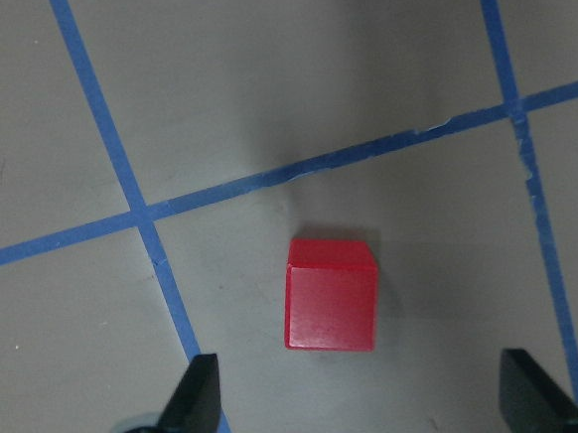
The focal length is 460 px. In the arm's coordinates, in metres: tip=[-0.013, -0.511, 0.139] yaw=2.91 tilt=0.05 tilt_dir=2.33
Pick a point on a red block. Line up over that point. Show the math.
Red block: at (332, 294)
Going straight down, the gripper lands at: (340, 288)
Offset right in the picture ≈ -0.003 m
Offset up in the picture ≈ -0.003 m
Picture right, in the arm's axes = (cos(yaw), sin(yaw)) = (cos(2.91), sin(2.91)) = (-0.973, 0.230)
Picture up, in the arm's axes = (-sin(yaw), cos(yaw)) = (-0.230, -0.973)
Move = offset right · picture right + offset up · picture up = -0.003 · (-0.973, 0.230) + (-0.003) · (-0.230, -0.973) = (0.004, 0.002) m
New position = tip + move = (-0.013, -0.511) + (0.004, 0.002) = (-0.009, -0.509) m
Length of the move = √(0.004² + 0.002²) = 0.004 m
Lined up to begin with (within 0.02 m)? 0.004 < 0.02, so yes
